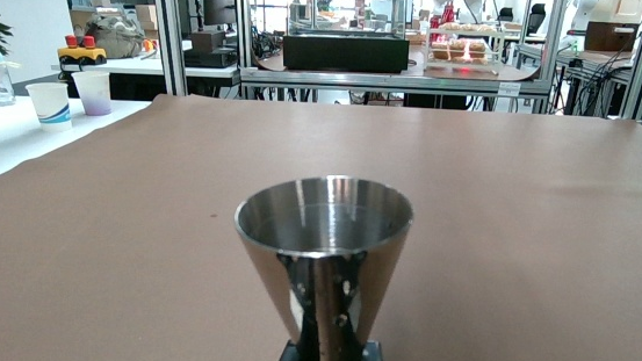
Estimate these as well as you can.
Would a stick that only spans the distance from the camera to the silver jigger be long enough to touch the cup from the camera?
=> no
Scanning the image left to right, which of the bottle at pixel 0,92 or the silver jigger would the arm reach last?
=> the silver jigger
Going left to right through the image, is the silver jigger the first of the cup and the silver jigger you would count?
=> no
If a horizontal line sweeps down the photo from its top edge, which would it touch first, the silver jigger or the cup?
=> the cup
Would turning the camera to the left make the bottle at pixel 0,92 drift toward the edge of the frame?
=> no
